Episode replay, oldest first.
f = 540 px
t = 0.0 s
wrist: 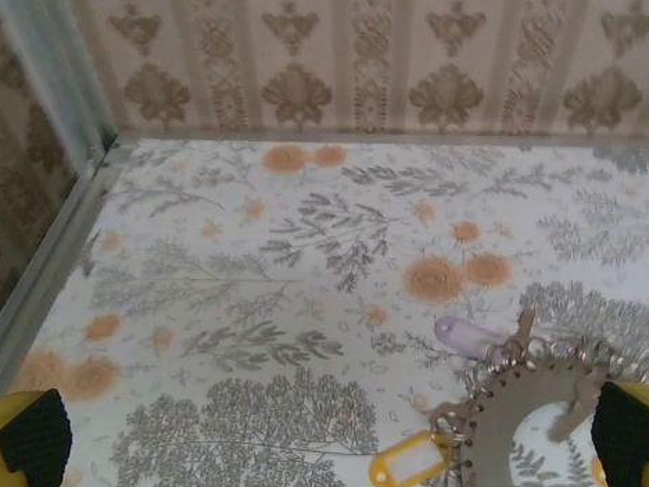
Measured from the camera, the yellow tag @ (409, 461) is 31.2 centimeters away.
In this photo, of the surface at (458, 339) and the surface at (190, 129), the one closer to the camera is the surface at (458, 339).
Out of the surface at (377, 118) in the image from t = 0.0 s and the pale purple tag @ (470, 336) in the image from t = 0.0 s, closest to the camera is the pale purple tag @ (470, 336) in the image from t = 0.0 s.
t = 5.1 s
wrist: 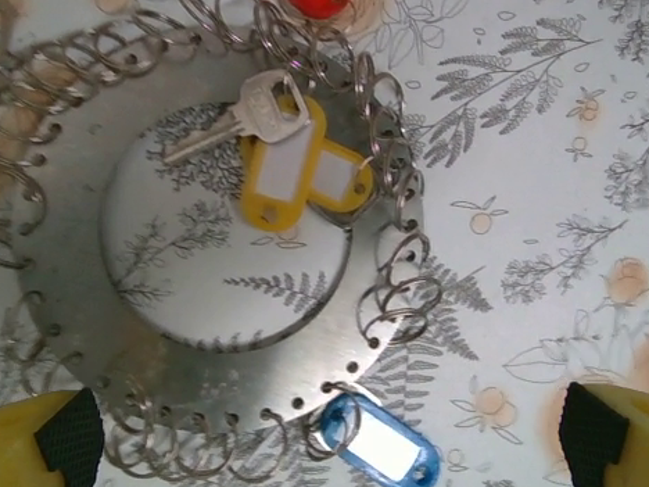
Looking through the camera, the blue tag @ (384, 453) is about 19.6 centimeters away.
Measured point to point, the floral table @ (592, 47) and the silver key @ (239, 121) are 14.4 centimeters apart.
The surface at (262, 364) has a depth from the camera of 18.9 centimeters.
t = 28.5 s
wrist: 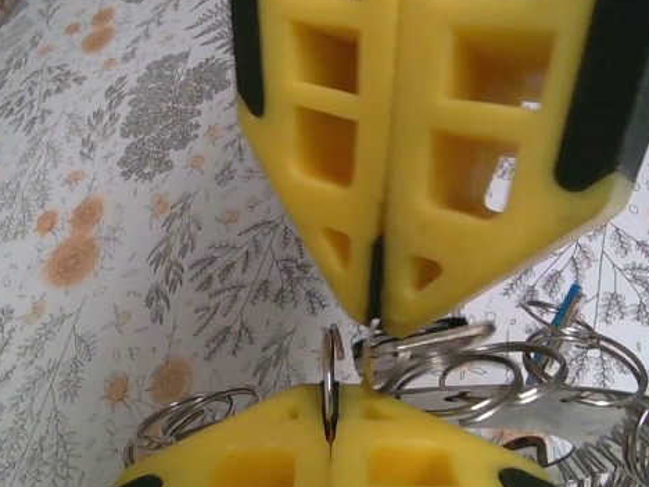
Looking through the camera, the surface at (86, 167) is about 46.0 centimeters away.
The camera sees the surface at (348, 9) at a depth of 6.0 centimeters.
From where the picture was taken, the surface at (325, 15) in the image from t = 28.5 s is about 6.3 centimeters away.
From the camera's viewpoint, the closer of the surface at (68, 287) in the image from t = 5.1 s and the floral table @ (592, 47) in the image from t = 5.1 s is the surface at (68, 287) in the image from t = 5.1 s.
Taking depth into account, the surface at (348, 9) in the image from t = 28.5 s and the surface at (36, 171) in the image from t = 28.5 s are 49.1 centimeters apart.
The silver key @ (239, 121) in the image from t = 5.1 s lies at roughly 18.5 centimeters from the camera.
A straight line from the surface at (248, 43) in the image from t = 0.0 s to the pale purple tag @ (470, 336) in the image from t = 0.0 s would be 31.8 centimeters long.
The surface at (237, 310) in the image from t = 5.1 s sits 19.1 centimeters from the camera.
